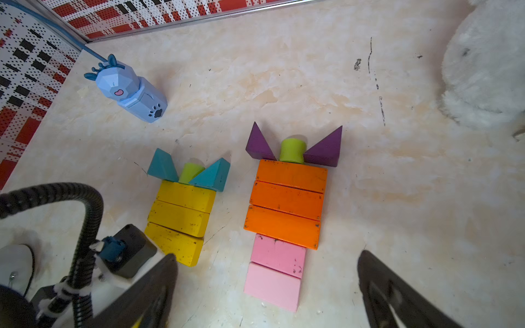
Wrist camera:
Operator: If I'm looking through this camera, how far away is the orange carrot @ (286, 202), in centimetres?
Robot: Estimated at 22.4 cm.
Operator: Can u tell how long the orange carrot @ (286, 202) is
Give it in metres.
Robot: About 0.088 m.
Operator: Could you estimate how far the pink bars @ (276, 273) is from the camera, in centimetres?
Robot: I'd estimate 20.1 cm.
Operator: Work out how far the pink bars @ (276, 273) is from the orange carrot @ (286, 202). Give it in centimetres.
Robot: ~7.3 cm
